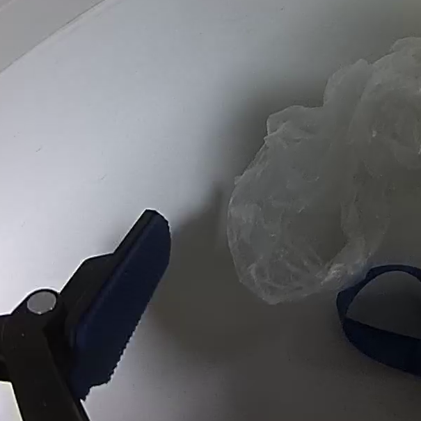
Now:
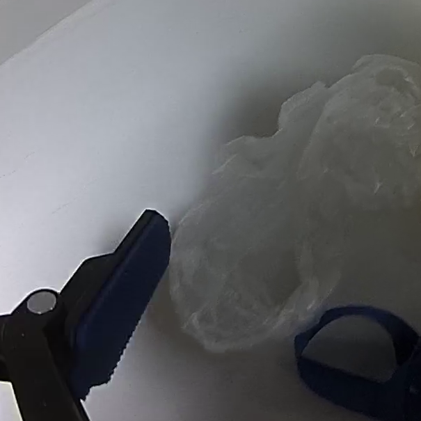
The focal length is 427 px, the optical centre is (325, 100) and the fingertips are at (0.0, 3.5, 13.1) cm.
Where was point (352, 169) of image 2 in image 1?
[397, 133]
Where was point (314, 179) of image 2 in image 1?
[362, 142]
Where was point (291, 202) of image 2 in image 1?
[340, 165]
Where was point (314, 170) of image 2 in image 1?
[362, 135]
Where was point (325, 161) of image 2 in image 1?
[373, 125]
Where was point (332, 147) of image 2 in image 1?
[379, 114]
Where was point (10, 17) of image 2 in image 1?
out of view
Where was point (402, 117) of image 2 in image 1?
out of view
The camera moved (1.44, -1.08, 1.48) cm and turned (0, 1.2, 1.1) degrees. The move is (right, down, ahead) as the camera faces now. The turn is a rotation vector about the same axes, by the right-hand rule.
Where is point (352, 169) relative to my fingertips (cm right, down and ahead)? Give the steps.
In image 1: (397, 133)
Lens distortion: small
Without the rotation = (397, 133) rotated by (0, -1.2, -1.1) degrees = (388, 132)
Shift in y = 132 - 169 = -37 px
Pixels from centre = 132 - 100 = 32 px
Depth = (focal length × move down - pixels from centre × move ahead) / shift = (427 × (-1.08) - 32 × 1.48) / (-37) = (-461.16 - 47.36) / (-37) = -508.52 / (-37) = 13.7 cm
Right of the camera = (x - centre x) × depth / focal length = (352 - 325) × 13.7 / 427 = 0.9 cm
Down from the camera = (y - centre y) × depth / focal length = (169 - 100) × 13.7 / 427 = 2.2 cm
From the fingertips = (right, down, depth) - fingertips = (0.9, 2.2, 13.7) - (0.0, 3.5, 13.1) = (0.9, -1.3, 0.6) cm
Between the fingers? maybe
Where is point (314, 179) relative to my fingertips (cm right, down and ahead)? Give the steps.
In image 1: (362, 142)
Lens distortion: small
Without the rotation = (362, 142) rotated by (0, -1.2, -1.1) degrees = (354, 141)
Shift in x = 354 - 314 = 40 px
Pixels from centre = 354 - 325 = 29 px
Depth = (focal length × move right - pixels from centre × move ahead) / shift = (427 × 1.44 - 29 × 1.48) / 40 = (614.88 - 42.92) / 40 = 571.96 / 40 = 14.3 cm
Right of the camera = (x - centre x) × depth / focal length = (314 - 325) × 14.3 / 427 = -0.4 cm
Down from the camera = (y - centre y) × depth / focal length = (179 - 100) × 14.3 / 427 = 2.6 cm
From the fingertips = (right, down, depth) - fingertips = (-0.4, 2.6, 14.3) - (0.0, 3.5, 13.1) = (-0.4, -0.9, 1.2) cm
Between the fingers? maybe
